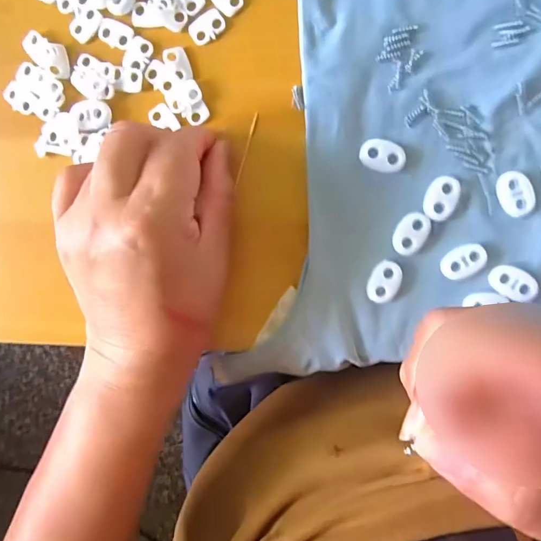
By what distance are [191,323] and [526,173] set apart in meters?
0.178

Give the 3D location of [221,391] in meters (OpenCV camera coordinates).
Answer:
(-0.036, 0.086, 0.311)

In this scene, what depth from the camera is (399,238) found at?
220 mm

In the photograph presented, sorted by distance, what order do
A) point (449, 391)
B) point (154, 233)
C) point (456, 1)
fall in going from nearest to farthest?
point (449, 391) < point (154, 233) < point (456, 1)

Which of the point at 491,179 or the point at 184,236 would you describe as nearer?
the point at 184,236

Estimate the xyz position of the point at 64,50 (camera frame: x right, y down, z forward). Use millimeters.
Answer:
(-111, -119, 220)

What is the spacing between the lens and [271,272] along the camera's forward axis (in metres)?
0.242

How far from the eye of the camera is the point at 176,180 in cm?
17.4

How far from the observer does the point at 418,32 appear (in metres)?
0.207

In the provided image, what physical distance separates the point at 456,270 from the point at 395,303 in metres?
0.034

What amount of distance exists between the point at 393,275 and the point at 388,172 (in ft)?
0.171

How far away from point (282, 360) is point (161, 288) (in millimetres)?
89

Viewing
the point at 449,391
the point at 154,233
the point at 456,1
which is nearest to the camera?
the point at 449,391

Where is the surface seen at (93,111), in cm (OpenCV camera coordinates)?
(-9.4, -8.5, 21.9)

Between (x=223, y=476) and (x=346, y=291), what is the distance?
16.3cm

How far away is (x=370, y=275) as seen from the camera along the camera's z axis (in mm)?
225

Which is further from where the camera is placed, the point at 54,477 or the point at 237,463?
the point at 237,463

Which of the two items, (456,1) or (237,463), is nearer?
(456,1)

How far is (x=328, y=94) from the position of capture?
0.697 feet

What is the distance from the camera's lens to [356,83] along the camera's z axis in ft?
0.697

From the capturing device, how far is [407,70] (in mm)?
210

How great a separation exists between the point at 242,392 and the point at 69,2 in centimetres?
26.7

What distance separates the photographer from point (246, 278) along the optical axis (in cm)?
23.8
